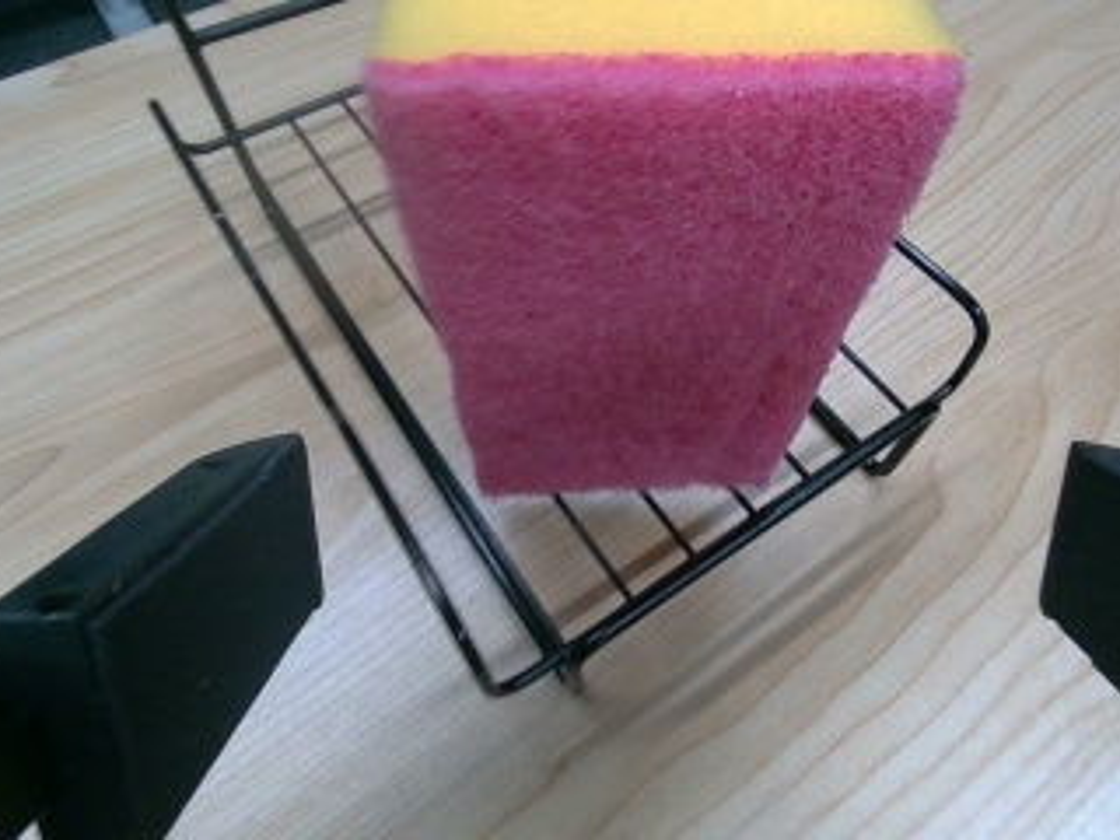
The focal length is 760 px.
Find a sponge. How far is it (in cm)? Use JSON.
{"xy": [659, 155], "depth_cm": 9.1}
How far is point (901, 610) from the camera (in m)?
0.203
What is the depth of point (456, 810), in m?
0.176
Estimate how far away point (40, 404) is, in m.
0.225
